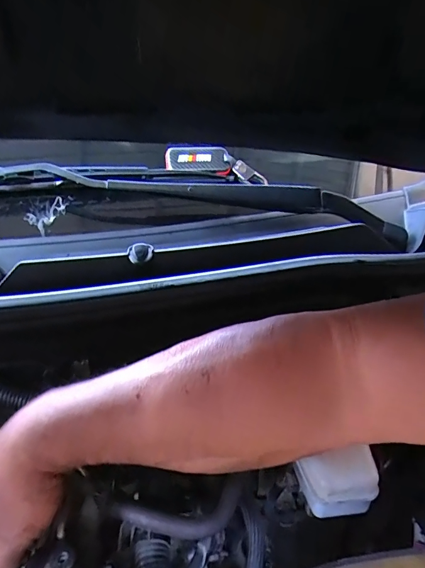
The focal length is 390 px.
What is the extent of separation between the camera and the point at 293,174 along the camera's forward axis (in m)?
0.525

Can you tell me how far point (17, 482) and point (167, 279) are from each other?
0.192m

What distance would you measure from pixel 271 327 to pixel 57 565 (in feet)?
0.761

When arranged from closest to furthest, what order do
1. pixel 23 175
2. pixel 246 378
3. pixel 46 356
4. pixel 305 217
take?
pixel 246 378 < pixel 46 356 < pixel 23 175 < pixel 305 217

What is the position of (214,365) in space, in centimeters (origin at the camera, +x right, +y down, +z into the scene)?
(0.1, 5.5, 26.3)

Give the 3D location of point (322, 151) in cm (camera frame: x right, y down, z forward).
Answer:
(10.8, -13.0, 38.3)

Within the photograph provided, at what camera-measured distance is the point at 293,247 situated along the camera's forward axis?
1.403 ft

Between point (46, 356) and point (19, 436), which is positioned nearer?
point (19, 436)

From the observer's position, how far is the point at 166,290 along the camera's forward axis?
0.362 metres

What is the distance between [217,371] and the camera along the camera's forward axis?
10.18 inches

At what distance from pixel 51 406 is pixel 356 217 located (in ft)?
1.343

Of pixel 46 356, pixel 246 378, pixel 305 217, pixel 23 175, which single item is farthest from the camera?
pixel 305 217

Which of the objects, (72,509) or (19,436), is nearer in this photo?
(19,436)

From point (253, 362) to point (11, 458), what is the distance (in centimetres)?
17.6

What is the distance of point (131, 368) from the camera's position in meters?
0.299

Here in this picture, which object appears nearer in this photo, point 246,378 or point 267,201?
point 246,378

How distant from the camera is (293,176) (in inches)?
20.70

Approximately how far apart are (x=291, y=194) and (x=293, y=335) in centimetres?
25.6

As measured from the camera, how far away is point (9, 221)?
481mm

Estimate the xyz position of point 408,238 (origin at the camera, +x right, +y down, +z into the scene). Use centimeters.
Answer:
(26.2, -6.0, 52.0)

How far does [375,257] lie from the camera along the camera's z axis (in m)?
0.429

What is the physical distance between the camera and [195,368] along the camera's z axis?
0.875ft
